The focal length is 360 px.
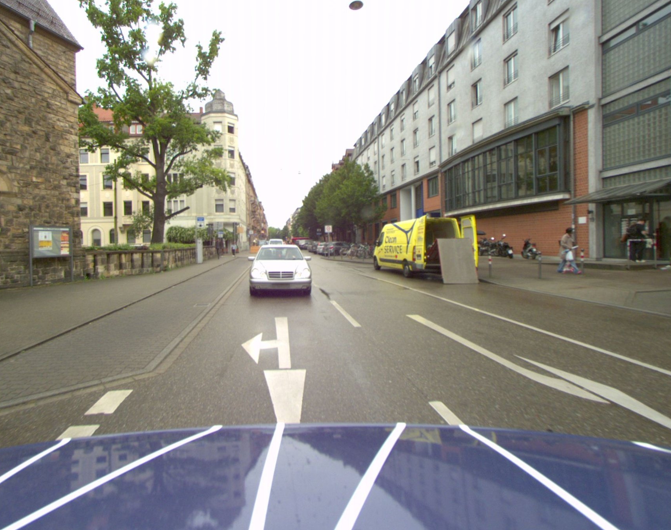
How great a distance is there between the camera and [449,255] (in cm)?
1367

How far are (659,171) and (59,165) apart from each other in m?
22.5

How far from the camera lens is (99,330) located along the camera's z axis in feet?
20.8

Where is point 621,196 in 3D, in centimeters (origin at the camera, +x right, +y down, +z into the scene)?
(1061, -264, 1531)

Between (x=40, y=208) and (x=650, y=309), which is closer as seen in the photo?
(x=650, y=309)

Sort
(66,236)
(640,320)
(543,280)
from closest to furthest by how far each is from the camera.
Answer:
(640,320), (66,236), (543,280)

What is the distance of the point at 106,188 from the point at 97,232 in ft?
20.0

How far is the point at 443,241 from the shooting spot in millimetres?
13767

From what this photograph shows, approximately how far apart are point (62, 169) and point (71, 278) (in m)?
3.89

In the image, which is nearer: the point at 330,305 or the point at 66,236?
the point at 330,305

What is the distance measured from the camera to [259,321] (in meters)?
7.33

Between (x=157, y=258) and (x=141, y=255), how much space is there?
3.03 feet

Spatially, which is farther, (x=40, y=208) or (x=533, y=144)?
(x=533, y=144)

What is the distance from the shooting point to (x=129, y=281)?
13.1 m

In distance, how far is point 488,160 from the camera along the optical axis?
85.4 feet

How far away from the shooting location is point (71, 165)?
37.4ft

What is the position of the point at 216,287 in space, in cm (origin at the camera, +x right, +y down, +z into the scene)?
(-435, 83, 1241)

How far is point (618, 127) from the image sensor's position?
1712cm

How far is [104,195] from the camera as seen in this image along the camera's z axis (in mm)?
42986

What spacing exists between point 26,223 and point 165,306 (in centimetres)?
619

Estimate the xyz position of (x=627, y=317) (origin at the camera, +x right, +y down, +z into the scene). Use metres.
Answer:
(5.94, 1.06, 8.57)

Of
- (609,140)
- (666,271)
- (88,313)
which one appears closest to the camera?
(88,313)

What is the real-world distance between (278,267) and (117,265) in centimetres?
795
